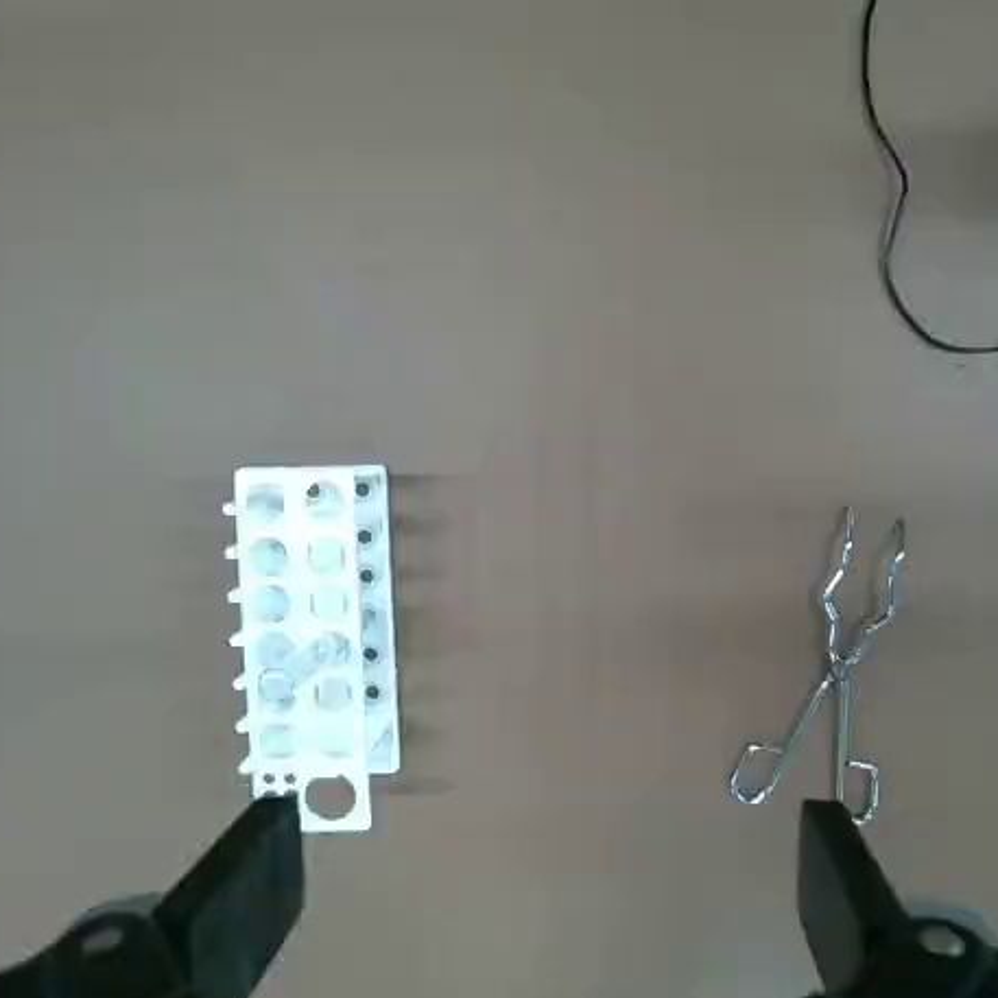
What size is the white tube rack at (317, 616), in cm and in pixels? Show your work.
Real span ≈ 22.5 cm
Edges: (306, 465), (323, 832)
Apparent span = √((323 − 306)² + (832 − 465)²) = 367 px
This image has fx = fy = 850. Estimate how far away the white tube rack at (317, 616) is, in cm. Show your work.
Distance = focal length × real span / apparent span = 850 × 22.5 / 367 = 52.1 cm
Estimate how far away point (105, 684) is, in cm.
59.9
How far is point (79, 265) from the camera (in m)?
0.564
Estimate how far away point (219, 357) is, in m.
0.575
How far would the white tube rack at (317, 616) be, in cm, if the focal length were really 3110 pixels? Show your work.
Distance = focal length × real span / apparent span = 3110 × 22.5 / 367 = 190.7 cm
